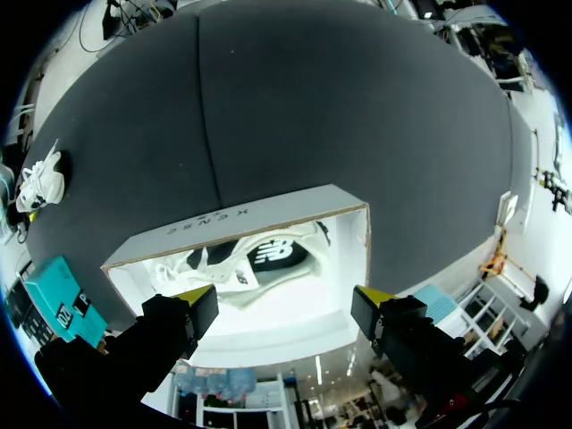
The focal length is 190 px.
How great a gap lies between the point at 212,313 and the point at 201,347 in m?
0.38

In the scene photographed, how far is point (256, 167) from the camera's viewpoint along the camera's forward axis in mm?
256

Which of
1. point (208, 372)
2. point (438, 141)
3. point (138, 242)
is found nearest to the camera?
point (138, 242)

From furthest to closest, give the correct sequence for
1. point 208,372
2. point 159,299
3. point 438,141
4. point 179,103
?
point 208,372
point 438,141
point 179,103
point 159,299

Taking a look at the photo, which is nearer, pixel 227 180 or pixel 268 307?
pixel 227 180

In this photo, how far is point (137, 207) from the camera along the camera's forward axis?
0.24 metres

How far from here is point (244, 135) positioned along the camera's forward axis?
23.7 centimetres

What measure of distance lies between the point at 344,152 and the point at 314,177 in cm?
6.2

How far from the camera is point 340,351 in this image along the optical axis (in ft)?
6.23

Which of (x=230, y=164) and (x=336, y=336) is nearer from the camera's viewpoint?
(x=230, y=164)

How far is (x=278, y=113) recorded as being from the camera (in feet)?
0.76

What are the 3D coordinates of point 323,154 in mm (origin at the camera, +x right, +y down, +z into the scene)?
(53, -95, 261)

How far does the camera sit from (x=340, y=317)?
36.9cm

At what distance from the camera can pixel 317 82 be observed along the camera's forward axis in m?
0.22

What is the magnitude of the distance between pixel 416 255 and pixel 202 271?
44.6 centimetres

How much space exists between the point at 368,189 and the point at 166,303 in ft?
1.01

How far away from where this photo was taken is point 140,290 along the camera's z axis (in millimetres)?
248

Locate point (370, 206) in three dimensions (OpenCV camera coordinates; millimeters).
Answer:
(144, -23, 303)

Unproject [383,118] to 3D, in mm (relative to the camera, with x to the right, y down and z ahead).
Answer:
(161, -167, 250)

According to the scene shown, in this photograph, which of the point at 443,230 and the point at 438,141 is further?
the point at 443,230

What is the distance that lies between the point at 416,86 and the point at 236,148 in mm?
355

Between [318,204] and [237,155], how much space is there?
0.13 meters

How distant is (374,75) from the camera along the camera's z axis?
220mm
